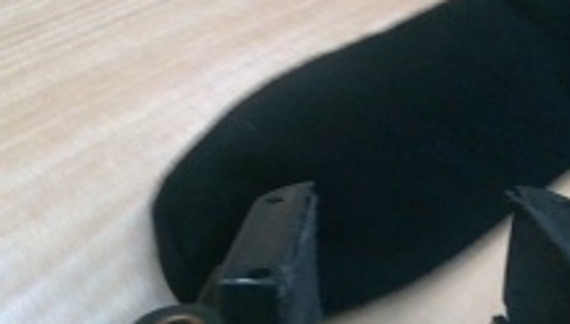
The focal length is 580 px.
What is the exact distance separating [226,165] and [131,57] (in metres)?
0.050

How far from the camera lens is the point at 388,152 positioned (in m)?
0.176

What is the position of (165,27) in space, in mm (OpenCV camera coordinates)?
(-37, -42, 195)

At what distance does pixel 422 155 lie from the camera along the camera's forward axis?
0.177m

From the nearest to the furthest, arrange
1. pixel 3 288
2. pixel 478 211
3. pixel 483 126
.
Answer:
pixel 3 288
pixel 478 211
pixel 483 126

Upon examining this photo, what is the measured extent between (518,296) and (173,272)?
83mm

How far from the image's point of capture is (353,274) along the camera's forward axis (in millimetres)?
150

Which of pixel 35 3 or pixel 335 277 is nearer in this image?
pixel 335 277

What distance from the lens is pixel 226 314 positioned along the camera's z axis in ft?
0.249

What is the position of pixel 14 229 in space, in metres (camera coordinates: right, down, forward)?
(-0.065, 0.017, 0.148)

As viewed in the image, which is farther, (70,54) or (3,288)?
(70,54)

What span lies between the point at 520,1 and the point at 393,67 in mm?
75

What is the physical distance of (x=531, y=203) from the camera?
0.092 metres

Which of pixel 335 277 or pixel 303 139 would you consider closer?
pixel 335 277

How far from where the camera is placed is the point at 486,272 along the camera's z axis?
0.510 feet

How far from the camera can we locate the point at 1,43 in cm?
18.2

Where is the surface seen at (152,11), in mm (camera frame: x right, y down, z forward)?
(-42, -48, 198)

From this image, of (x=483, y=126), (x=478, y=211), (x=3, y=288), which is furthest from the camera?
(x=483, y=126)

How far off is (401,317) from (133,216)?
0.074 metres

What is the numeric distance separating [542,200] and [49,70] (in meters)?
0.143

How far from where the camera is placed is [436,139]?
7.13 inches

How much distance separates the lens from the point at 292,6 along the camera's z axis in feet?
0.687

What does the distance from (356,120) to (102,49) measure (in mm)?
80
